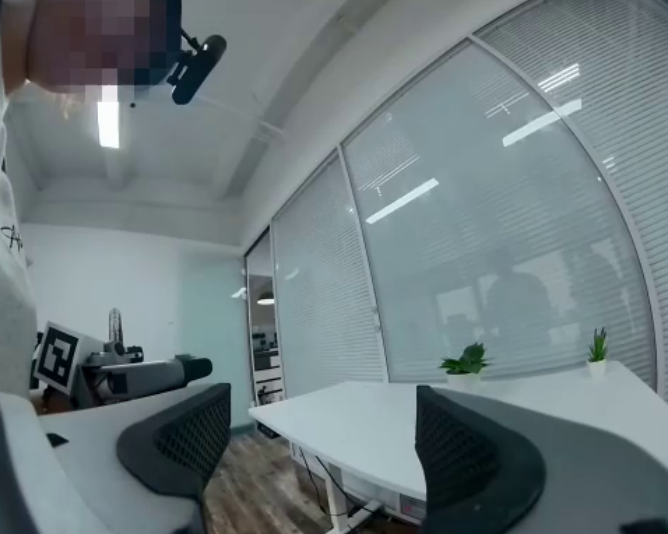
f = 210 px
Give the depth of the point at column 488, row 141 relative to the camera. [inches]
27.8 inches
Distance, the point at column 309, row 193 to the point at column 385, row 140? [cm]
72.5 centimetres
